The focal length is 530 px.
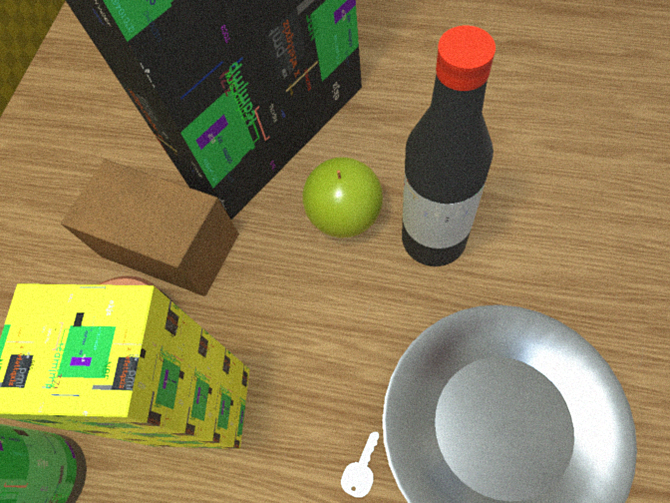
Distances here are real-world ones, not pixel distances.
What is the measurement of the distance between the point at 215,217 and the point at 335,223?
0.329 ft

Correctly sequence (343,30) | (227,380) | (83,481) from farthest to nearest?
1. (343,30)
2. (83,481)
3. (227,380)

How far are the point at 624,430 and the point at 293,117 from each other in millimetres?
379

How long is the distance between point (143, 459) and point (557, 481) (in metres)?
0.322

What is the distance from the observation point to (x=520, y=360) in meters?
0.430

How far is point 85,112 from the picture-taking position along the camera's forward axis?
0.587 m

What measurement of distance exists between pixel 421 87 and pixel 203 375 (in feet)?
1.230

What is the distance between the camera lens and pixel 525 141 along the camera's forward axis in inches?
20.51

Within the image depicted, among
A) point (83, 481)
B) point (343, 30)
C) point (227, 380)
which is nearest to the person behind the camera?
point (227, 380)

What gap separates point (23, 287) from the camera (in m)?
0.278

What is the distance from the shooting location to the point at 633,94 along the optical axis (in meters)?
0.532

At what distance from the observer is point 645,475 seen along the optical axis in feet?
1.281

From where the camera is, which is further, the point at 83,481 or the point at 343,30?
the point at 343,30

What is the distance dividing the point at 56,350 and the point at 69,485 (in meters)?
0.206

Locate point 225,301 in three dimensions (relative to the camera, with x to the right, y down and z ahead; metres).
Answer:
(-0.097, 0.045, 0.482)

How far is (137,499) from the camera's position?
421 mm

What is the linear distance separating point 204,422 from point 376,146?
12.27 inches

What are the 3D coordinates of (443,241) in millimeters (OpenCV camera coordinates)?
(87, -9, 427)

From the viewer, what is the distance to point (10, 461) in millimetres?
350

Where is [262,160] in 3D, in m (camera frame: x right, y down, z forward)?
(-0.066, -0.084, 0.497)

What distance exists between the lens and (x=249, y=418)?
1.436ft

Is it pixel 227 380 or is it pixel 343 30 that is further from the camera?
pixel 343 30
